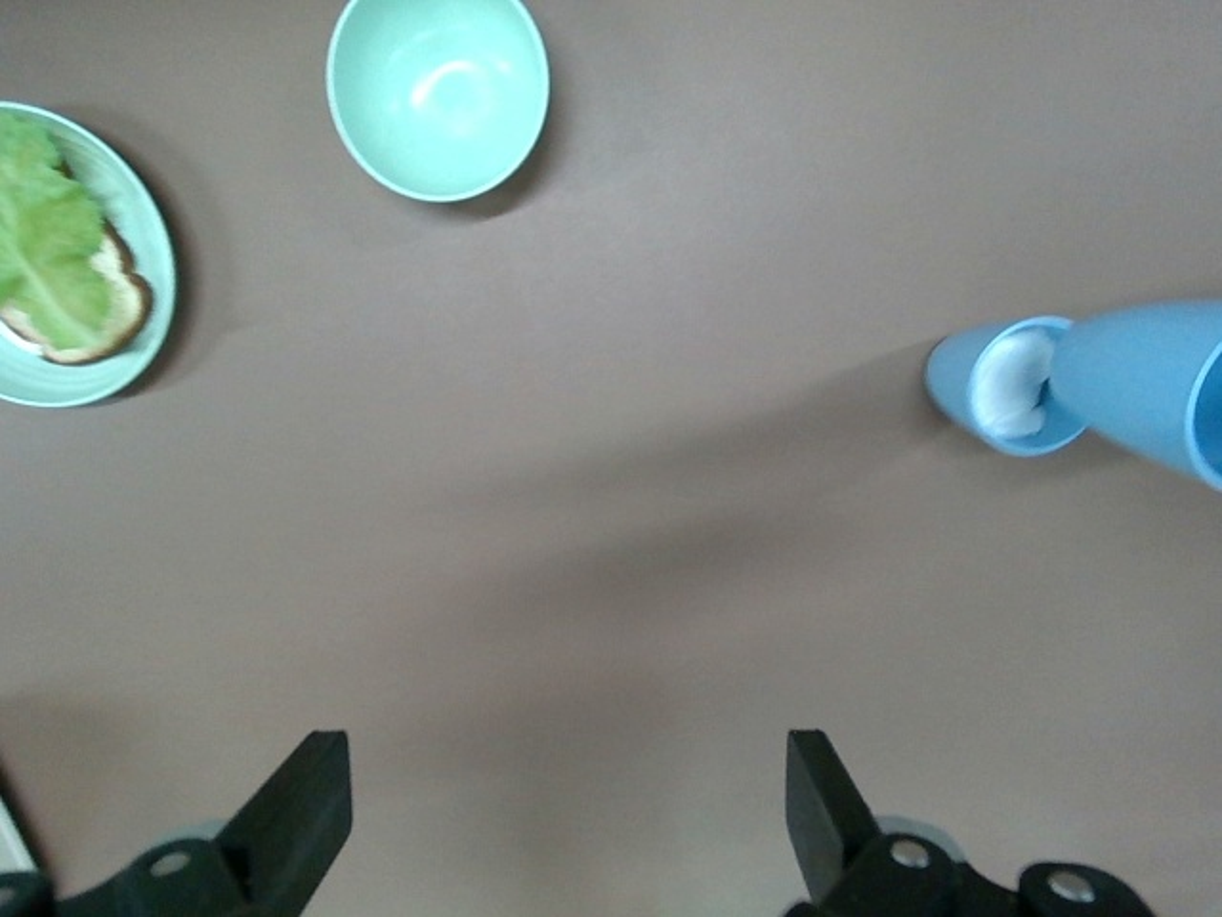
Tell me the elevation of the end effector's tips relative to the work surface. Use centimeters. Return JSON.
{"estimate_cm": 38.4}
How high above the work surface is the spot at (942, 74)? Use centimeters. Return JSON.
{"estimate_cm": 0.0}
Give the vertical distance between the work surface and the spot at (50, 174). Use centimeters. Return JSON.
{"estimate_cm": 3.1}
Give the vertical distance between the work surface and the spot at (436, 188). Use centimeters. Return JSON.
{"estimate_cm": 3.3}
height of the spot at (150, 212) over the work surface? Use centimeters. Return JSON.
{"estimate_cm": 1.5}
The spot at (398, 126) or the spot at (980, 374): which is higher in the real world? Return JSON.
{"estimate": "spot at (980, 374)"}
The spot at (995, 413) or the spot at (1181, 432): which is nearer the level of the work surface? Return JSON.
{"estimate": "spot at (995, 413)"}
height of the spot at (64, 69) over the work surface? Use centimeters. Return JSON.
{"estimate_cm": 0.0}
